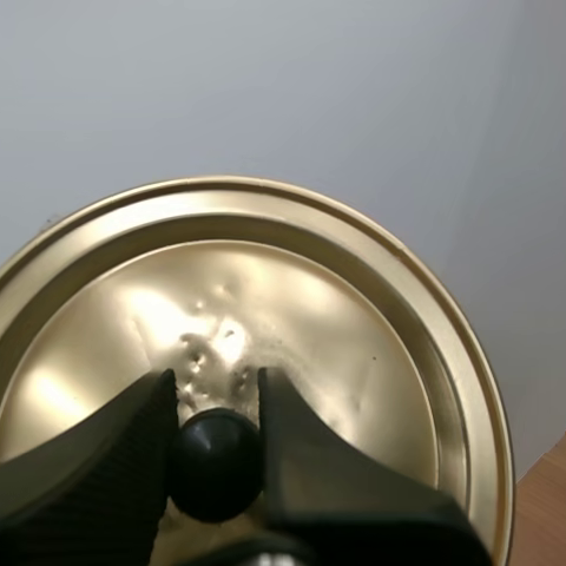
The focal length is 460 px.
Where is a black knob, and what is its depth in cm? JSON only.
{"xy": [217, 448], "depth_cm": 11.3}
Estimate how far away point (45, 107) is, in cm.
35.1
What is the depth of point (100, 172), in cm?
37.3
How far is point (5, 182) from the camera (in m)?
0.349
